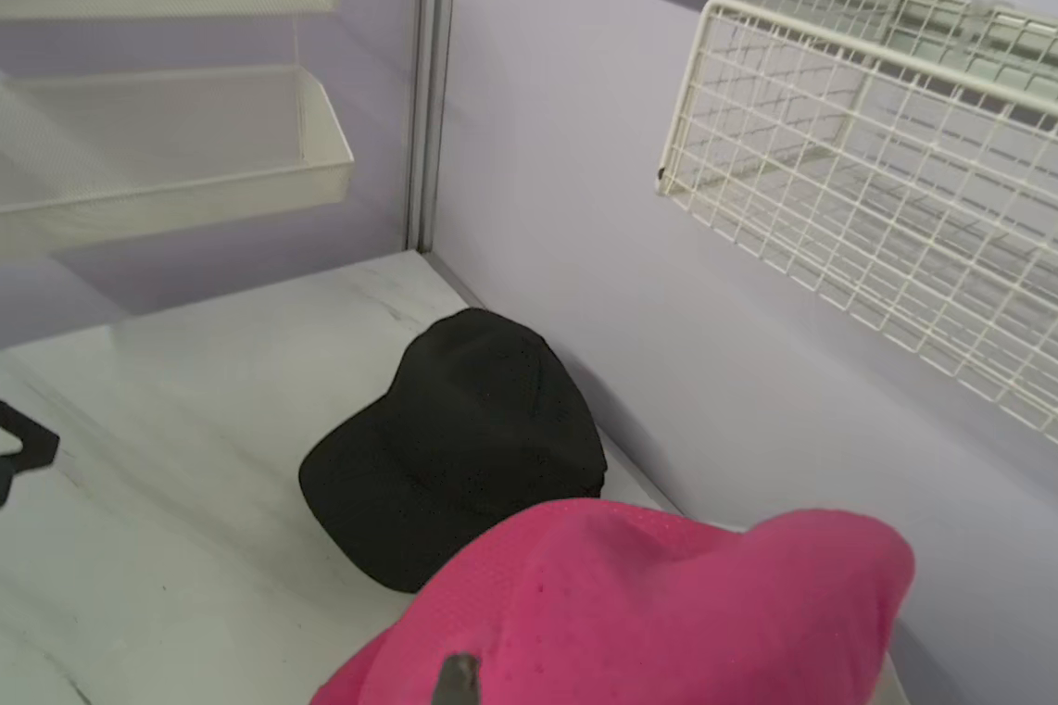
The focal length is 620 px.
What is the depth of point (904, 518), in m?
0.408
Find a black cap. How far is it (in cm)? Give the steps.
Location: (474, 442)
Endpoints: (315, 515), (570, 380)
Apparent size = √((570 - 315)² + (515 - 380)²) = 289 px
Physical size ≈ 22.0 cm
Distance = focal length × physical size / apparent size = 620 × 22.0 / 289 = 47.2 cm
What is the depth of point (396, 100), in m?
0.761
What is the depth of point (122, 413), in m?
0.569
